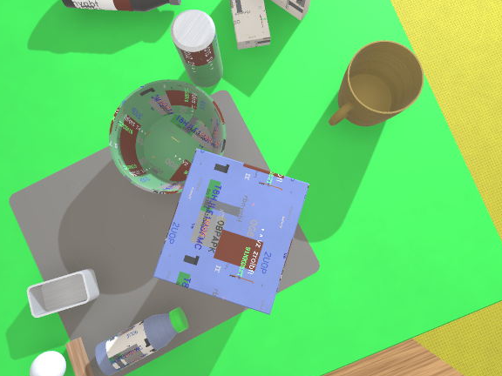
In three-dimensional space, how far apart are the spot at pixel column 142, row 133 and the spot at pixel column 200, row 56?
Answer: 15.9 centimeters
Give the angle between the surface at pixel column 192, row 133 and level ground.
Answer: 0 deg
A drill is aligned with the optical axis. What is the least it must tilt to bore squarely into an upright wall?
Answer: 85 deg
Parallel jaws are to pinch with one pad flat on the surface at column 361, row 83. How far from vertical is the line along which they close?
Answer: 0 deg
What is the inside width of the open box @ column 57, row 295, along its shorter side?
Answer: 3.7 centimeters
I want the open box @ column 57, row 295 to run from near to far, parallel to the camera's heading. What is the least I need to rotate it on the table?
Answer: 78 deg
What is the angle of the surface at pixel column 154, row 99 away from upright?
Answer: 16 deg
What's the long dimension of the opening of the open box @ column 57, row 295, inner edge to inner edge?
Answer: 7.2 centimeters
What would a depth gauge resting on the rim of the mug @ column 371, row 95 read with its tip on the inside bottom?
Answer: 9.3 centimeters
